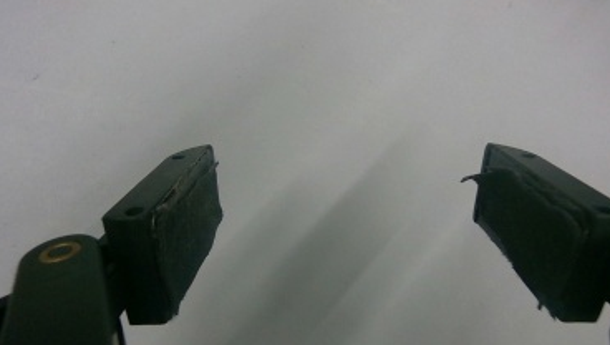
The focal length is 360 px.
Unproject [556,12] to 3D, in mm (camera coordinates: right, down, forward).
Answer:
(119, -76, 163)

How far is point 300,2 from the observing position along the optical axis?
0.153m

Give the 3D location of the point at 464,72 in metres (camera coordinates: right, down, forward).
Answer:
(0.069, -0.043, 0.152)

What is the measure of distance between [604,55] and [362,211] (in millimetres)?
139

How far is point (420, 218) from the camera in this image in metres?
0.137

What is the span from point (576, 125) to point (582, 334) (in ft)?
0.282

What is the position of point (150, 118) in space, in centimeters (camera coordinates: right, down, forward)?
(-5.8, -2.0, 13.8)

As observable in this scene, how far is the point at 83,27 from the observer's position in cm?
14.3

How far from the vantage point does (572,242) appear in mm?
67

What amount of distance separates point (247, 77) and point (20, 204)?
9.1 cm

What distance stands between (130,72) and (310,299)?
10.9 cm

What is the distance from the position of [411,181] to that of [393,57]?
0.054 meters

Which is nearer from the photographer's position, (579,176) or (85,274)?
(85,274)

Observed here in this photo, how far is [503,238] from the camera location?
0.296 ft

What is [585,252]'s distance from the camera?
66 millimetres

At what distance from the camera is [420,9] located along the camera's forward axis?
157 mm

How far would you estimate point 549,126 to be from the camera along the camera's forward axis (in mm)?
150

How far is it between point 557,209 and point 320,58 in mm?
105

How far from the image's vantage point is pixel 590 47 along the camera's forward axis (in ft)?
0.528

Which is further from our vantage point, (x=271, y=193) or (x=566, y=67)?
(x=566, y=67)

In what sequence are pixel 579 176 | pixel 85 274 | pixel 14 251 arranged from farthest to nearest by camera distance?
pixel 579 176, pixel 14 251, pixel 85 274

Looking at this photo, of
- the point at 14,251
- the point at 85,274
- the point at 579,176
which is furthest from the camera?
the point at 579,176
